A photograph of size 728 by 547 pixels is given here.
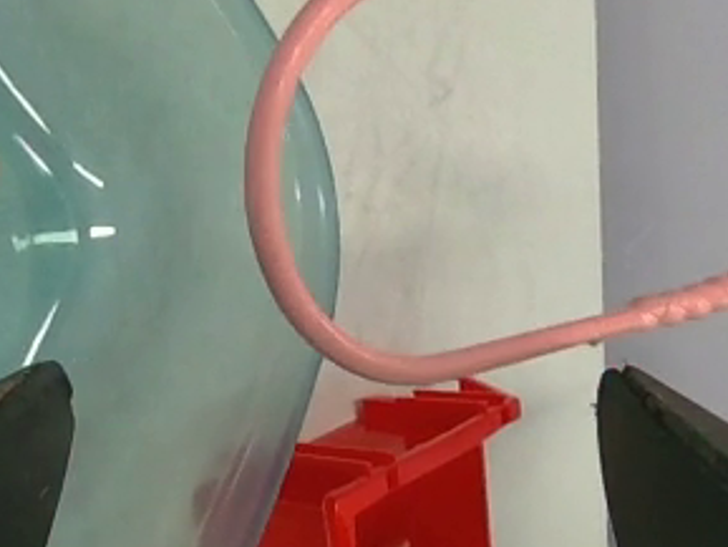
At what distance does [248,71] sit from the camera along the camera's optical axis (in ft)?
1.027

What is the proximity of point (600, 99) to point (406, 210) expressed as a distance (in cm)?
35.3

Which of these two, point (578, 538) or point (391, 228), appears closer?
point (391, 228)

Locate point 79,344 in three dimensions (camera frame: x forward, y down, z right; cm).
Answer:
(34.5, 2.4, -9.9)

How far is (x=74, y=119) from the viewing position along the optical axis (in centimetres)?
34.2

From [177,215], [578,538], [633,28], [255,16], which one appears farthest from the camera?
[633,28]

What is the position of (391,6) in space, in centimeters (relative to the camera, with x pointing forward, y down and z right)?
(50.9, -13.7, 1.4)

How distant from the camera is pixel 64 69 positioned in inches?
13.30

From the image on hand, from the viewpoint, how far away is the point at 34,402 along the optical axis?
0.446 feet

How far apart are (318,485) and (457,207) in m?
0.237

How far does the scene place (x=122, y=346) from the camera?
36.1cm

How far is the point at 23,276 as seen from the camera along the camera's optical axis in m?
0.327

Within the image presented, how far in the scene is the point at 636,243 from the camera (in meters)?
0.793

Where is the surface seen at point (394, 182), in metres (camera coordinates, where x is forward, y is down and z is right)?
(0.510, -0.047, 0.016)

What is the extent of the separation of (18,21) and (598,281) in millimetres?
502

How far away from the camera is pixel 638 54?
30.96 inches

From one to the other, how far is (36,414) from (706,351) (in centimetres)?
69.7

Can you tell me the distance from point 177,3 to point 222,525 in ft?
0.513

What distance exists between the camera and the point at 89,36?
34.4 centimetres

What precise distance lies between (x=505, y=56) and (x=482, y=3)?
38mm

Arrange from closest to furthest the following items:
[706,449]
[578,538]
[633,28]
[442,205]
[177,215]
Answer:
[706,449]
[177,215]
[442,205]
[578,538]
[633,28]

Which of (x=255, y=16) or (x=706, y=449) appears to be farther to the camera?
(x=255, y=16)
